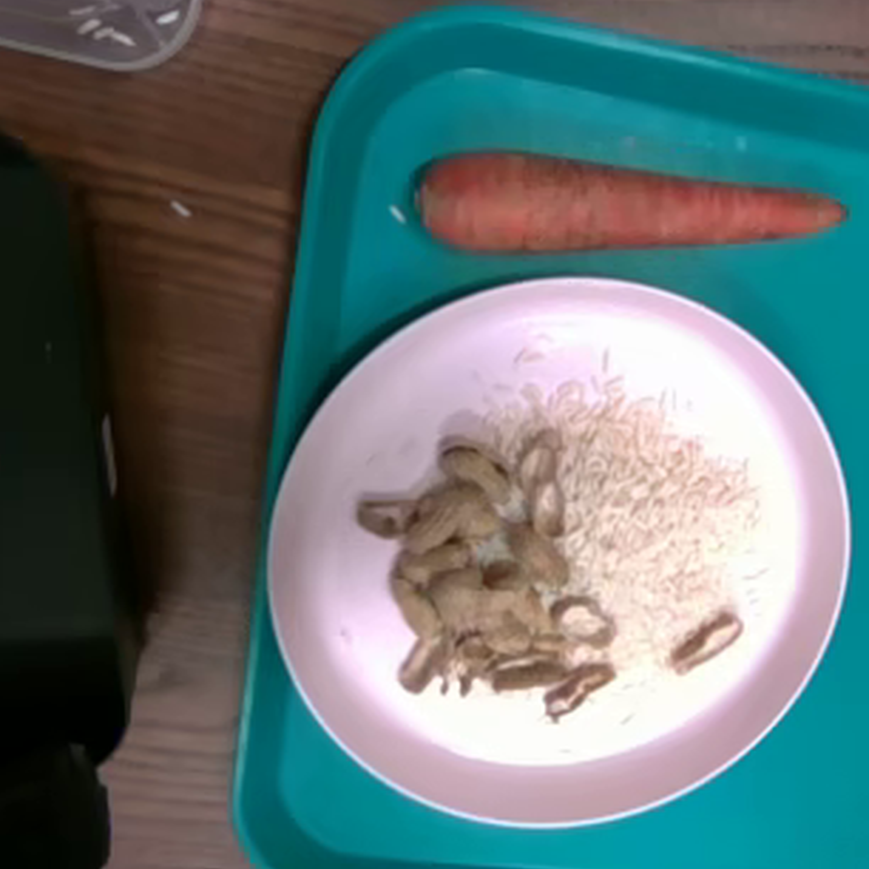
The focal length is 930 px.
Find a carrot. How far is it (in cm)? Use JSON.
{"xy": [506, 200], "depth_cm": 25.4}
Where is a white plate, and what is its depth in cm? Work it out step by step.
Location: (495, 765)
Endpoints: (271, 552), (847, 552)
Size in pixels = 847 − 271 = 576 px
True size ≈ 18.6 cm
Depth = focal length × true size / size in pixels = 930 × 18.6 / 576 = 30.0 cm
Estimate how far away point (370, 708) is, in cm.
31.0
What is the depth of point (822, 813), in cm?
35.7
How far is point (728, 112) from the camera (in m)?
0.279
